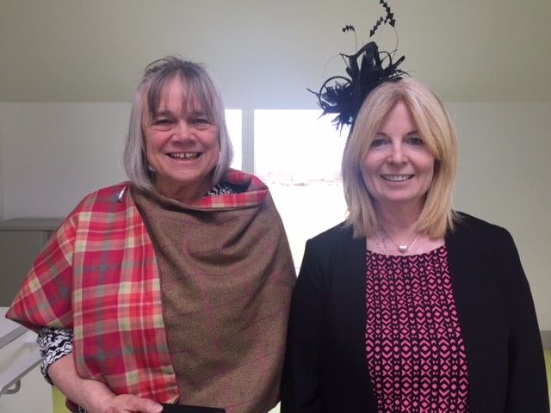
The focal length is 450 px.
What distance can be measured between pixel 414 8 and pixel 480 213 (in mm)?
1472

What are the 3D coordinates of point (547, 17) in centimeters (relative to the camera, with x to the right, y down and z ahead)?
(158, -110, 264)

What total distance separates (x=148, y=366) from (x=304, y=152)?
92.9 inches

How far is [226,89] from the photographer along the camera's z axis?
292 centimetres

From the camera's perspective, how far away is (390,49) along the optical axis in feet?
9.29

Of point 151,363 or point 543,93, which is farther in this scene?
point 543,93

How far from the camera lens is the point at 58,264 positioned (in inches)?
42.8

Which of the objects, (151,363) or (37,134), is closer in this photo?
(151,363)

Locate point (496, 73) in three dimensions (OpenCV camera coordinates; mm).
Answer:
(1411, -850, 2906)

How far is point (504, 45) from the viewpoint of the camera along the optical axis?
109 inches

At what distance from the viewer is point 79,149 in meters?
3.08

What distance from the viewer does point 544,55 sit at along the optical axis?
2812 millimetres

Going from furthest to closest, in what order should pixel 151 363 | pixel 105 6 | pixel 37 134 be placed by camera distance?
pixel 37 134
pixel 105 6
pixel 151 363

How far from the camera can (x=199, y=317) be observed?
1059mm

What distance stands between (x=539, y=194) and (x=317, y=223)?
156 cm

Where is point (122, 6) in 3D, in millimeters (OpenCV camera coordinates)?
(-875, -1147, 2605)

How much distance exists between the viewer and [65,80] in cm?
292

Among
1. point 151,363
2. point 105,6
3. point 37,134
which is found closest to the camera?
point 151,363

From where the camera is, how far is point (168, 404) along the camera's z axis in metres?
0.96

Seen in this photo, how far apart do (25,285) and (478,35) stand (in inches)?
108

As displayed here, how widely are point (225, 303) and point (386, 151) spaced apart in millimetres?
518

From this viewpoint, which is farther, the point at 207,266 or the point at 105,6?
the point at 105,6

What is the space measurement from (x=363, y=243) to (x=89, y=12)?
232 cm
